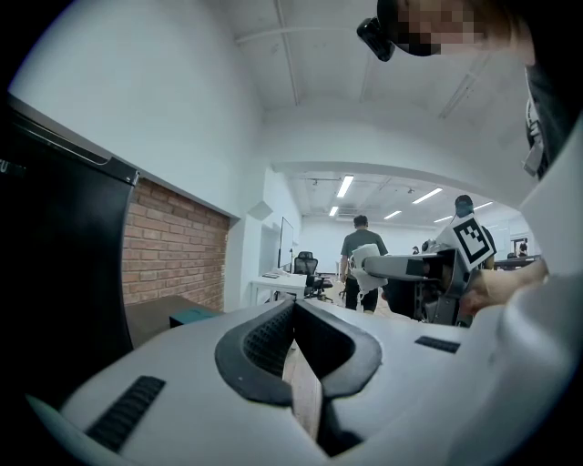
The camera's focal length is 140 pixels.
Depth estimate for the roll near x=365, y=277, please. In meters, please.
Approximately 0.171 meters.
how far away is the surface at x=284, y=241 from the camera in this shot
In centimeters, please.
Around 259.6 centimeters.
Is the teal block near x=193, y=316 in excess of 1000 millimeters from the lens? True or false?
false
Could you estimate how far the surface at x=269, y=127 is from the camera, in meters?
I'd estimate 1.631 meters.
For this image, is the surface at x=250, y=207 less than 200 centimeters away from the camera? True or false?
true
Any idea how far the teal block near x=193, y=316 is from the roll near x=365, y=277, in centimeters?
Around 64.8 centimeters.
